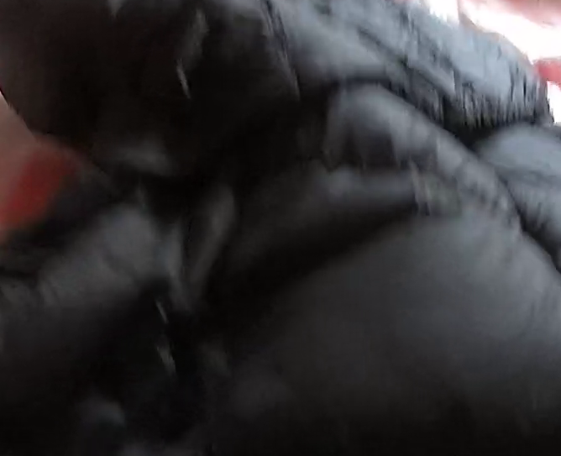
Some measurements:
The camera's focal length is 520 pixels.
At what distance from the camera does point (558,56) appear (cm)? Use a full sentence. From the viewpoint of this photo, point (558,56) is 61.7 cm away.
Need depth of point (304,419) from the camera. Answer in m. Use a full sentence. From the lens, point (304,419) is about 0.119 m away.
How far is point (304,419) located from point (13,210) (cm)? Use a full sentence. The estimated distance from point (13,210) to point (304,419) is 16.0 cm.
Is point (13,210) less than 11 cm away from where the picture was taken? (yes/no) no
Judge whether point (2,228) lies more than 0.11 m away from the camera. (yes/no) yes
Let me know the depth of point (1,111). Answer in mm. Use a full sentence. Point (1,111) is at a depth of 249 mm.
